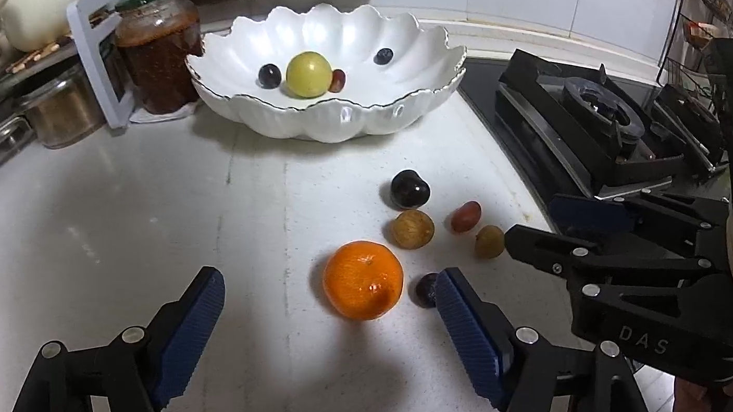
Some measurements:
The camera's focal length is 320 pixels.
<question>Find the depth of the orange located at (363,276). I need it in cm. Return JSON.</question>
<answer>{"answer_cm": 15.9}</answer>
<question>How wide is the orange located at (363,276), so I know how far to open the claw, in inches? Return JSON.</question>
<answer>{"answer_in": 1.7}</answer>
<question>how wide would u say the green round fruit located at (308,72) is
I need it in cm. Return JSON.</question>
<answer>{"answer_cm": 4.7}</answer>
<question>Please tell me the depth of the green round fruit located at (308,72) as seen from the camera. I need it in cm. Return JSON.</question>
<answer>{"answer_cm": 30.5}</answer>
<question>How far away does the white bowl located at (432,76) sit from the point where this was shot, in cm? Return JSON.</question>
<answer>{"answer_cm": 32.0}</answer>
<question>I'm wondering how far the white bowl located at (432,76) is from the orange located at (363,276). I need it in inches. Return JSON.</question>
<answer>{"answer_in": 9.8}</answer>
